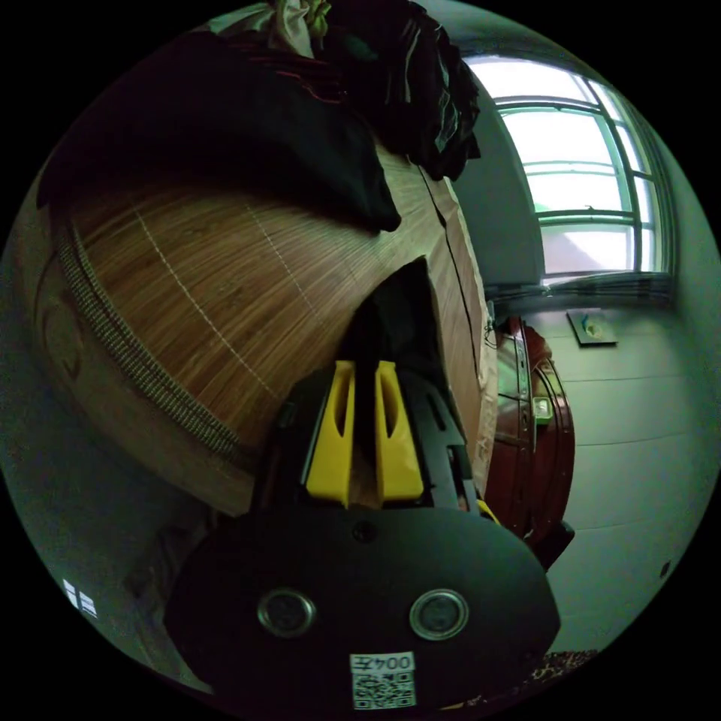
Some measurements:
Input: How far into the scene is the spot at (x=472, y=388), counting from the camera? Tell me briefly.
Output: 102.7cm, roughly.
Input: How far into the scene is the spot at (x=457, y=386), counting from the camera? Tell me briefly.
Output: 71.2cm, roughly.
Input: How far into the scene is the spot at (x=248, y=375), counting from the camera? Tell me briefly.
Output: 14.3cm, roughly.
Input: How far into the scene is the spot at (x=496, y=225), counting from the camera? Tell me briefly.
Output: 184.0cm, roughly.
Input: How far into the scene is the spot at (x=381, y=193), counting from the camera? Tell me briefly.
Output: 26.0cm, roughly.
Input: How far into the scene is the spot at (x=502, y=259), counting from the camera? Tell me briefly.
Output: 212.9cm, roughly.
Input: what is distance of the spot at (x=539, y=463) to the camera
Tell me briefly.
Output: The spot at (x=539, y=463) sits about 112.7cm away.
